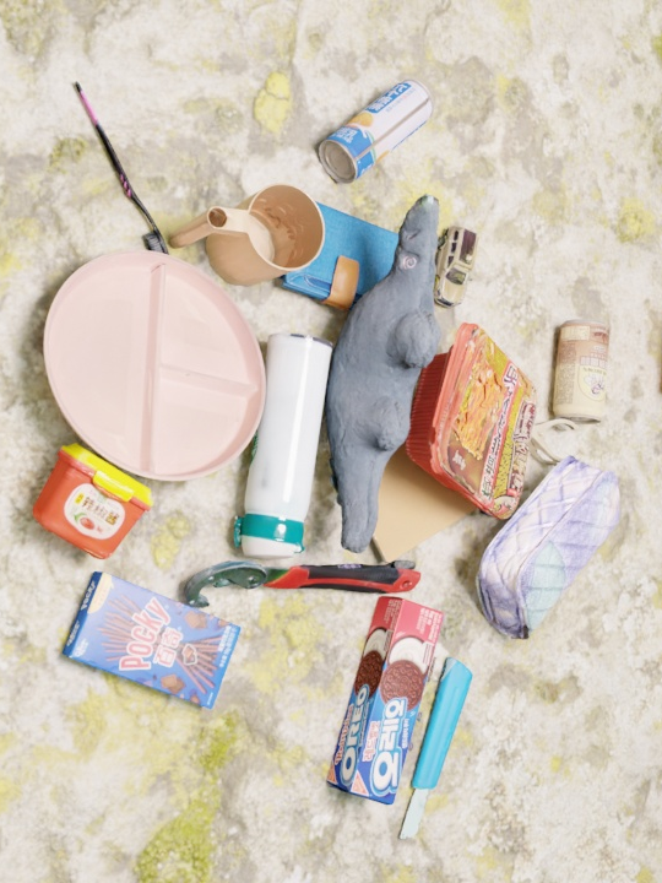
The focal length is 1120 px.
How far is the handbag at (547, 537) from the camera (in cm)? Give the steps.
Opposite edges: (611, 472), (491, 625)
Actual size parallel to the image plane: about 21.7 cm
Size in the image = sqrt((611 - 491)^2 + (625 - 472)^2) = 194 px
Distance from the camera = focal length * actual size / size in the image = 1120 * 21.7 / 194 = 125.3 cm
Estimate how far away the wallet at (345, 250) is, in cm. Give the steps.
Opposite edges: (316, 205), (398, 236)
Actual size parallel to the image plane: about 9.3 cm
Size in the image = sqrt((398 - 316)^2 + (236 - 205)^2) = 88 px
Distance from the camera = focal length * actual size / size in the image = 1120 * 9.3 / 88 = 118.4 cm
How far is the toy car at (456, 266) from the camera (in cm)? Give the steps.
Opposite edges: (460, 226), (446, 307)
Actual size parallel to the image plane: about 9.2 cm
Size in the image = sqrt((460 - 446)^2 + (307 - 226)^2) = 82 px
Distance from the camera = focal length * actual size / size in the image = 1120 * 9.2 / 82 = 125.7 cm
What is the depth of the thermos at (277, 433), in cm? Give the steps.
Opposite edges: (298, 334), (265, 558)
Actual size parallel to the image plane: about 22.7 cm
Size in the image = sqrt((298 - 265)^2 + (558 - 334)^2) = 226 px
Distance from the camera = focal length * actual size / size in the image = 1120 * 22.7 / 226 = 112.5 cm
